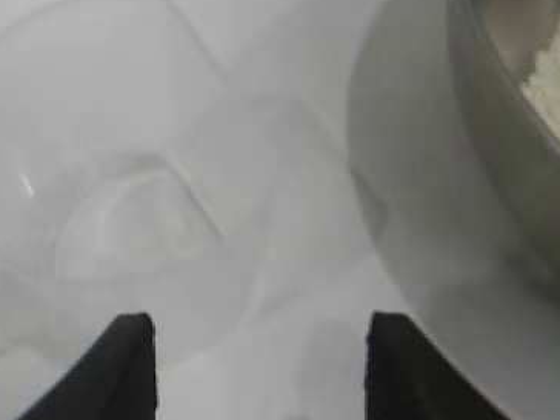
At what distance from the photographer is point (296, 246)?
0.227 meters

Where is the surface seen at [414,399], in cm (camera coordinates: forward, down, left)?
(9.5, 2.2, -1.6)

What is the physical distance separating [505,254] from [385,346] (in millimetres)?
131

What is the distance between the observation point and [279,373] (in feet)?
0.691

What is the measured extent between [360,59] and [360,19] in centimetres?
1.7

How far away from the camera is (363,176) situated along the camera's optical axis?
23.9cm

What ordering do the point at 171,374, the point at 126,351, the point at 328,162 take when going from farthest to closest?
the point at 328,162 > the point at 171,374 > the point at 126,351

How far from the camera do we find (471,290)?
0.224 m

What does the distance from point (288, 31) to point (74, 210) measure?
0.093 m

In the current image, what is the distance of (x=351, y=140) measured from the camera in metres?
0.244

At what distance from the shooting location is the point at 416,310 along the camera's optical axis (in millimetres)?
220

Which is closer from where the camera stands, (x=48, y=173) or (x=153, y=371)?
(x=153, y=371)

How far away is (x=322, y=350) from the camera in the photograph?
214 millimetres

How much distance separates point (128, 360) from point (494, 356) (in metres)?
0.139

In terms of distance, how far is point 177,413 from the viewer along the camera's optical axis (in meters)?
0.205

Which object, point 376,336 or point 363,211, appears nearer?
point 376,336

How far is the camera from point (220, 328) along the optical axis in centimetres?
21.5

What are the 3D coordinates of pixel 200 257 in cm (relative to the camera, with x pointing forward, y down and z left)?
(22.4, 1.3, 2.2)

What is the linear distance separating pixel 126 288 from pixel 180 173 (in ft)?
0.128

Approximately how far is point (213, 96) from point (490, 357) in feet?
0.373

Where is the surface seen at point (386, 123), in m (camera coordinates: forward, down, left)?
(0.248, -0.027, -0.033)

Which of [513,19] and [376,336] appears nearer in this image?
[376,336]

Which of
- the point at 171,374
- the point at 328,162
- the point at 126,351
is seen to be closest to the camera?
the point at 126,351
